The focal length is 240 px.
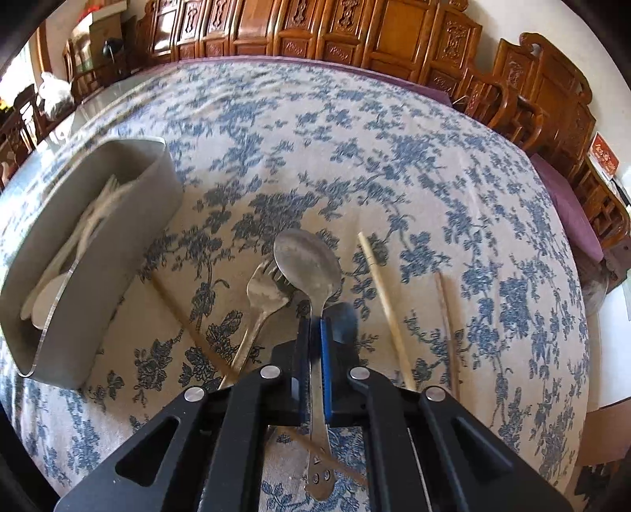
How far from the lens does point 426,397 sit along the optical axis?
0.213 ft

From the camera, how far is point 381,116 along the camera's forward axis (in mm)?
301

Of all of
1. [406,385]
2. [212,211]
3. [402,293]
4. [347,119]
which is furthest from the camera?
[347,119]

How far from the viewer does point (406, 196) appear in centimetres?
21.3

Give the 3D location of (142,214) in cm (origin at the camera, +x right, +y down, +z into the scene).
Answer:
(-12.3, -3.7, 14.0)

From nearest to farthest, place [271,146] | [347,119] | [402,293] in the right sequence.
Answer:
[402,293] → [271,146] → [347,119]

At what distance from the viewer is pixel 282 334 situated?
0.142 meters

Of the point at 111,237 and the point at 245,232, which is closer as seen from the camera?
the point at 111,237

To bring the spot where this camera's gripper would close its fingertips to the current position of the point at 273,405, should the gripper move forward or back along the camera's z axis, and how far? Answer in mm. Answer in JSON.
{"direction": "back", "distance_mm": 61}

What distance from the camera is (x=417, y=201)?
0.211 meters

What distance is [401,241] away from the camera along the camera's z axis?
0.185 meters

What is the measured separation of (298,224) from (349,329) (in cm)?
8.7

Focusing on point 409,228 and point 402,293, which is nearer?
point 402,293

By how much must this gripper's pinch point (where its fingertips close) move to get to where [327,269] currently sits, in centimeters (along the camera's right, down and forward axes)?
(0.7, -3.4, 1.4)

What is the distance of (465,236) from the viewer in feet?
0.649

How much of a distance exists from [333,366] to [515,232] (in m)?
0.280

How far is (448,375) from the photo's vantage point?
13.5 cm

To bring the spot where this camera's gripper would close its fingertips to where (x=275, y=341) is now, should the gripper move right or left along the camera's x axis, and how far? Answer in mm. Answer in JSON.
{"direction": "left", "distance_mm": 24}

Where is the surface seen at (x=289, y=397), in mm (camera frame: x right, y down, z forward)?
(-8, 44, 72)

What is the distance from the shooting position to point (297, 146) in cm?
23.5

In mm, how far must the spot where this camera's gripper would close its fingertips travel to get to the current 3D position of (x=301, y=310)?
25

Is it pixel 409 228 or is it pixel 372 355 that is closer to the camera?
pixel 372 355

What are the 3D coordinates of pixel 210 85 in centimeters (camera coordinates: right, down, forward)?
(-19.6, -34.3, 33.6)

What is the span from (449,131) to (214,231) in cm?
39.0

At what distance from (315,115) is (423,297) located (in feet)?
0.860

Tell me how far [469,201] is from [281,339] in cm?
24.2

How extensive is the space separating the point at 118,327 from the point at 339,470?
0.567 ft
